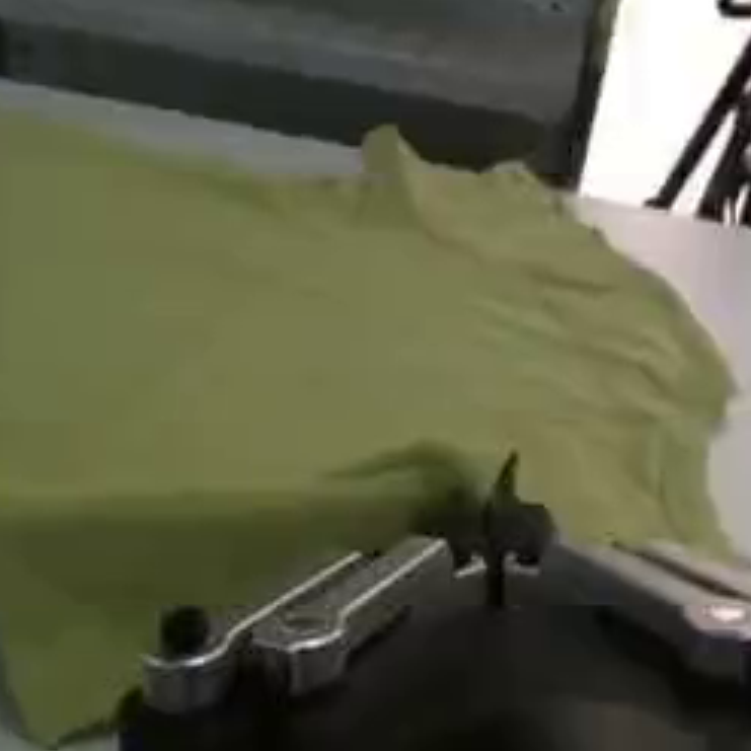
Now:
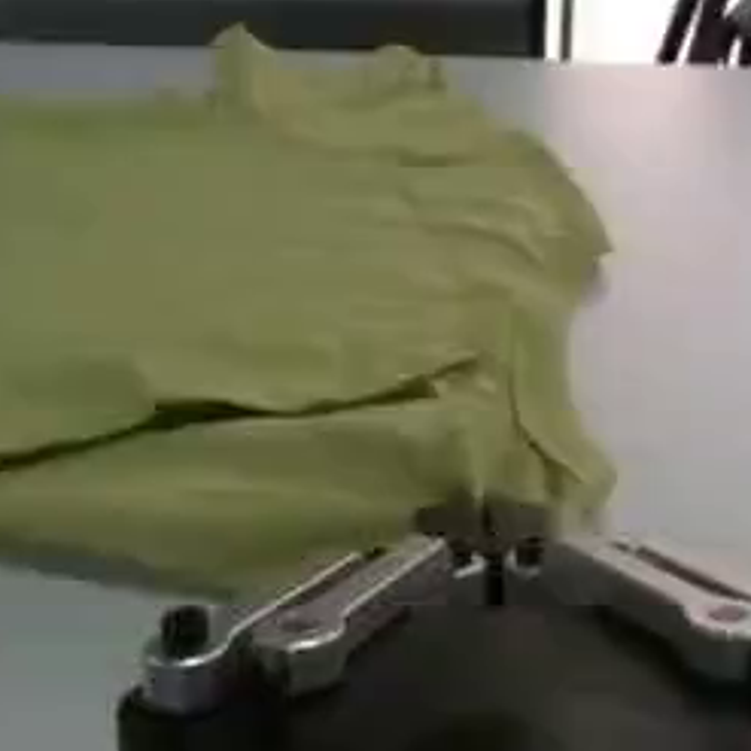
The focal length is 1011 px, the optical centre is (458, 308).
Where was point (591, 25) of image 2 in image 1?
[606, 143]
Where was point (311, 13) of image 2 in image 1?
[346, 89]
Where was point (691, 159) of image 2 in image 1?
out of view
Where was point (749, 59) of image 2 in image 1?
out of view
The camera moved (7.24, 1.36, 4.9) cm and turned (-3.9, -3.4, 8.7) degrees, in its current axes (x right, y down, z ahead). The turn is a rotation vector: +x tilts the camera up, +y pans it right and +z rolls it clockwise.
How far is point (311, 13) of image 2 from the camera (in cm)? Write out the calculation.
Same point in image 1: (346, 89)
Lens distortion: small
Without the rotation = (346, 89) rotated by (3.9, 3.4, -8.7) degrees = (367, 33)
Disparity in x = 367 - 311 = 56 px
Pixels from centre = 367 - 458 = -91 px
Depth = (focal length * move right - pixels from centre * move ahead) / disparity = (1011 * 7.24 - (-91) * 4.9) / 56 = (7319.64 - (-445.9)) / 56 = 7765.54 / 56 = 138.7 cm
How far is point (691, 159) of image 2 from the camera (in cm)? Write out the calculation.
Same point in image 1: out of view, so can't triangulate
Estimated depth ≈ 47.0 cm
